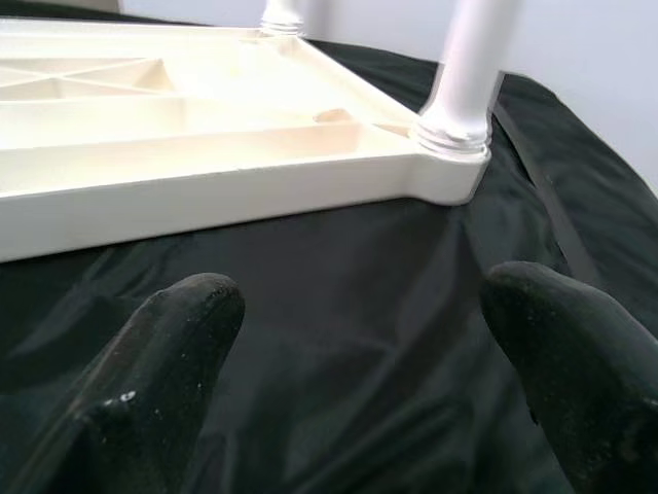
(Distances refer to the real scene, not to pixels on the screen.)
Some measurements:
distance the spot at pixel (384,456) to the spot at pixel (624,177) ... 0.321 m
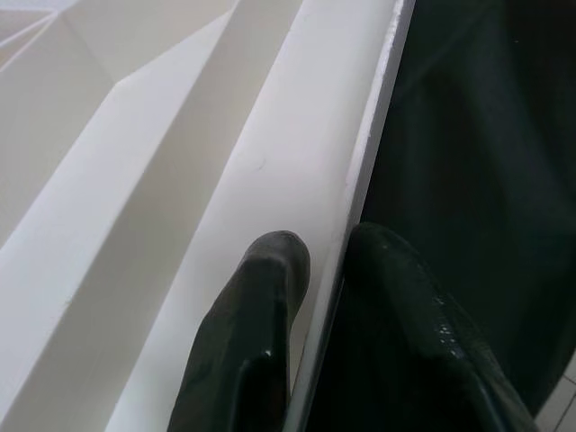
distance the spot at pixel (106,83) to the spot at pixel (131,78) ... 0.013 m
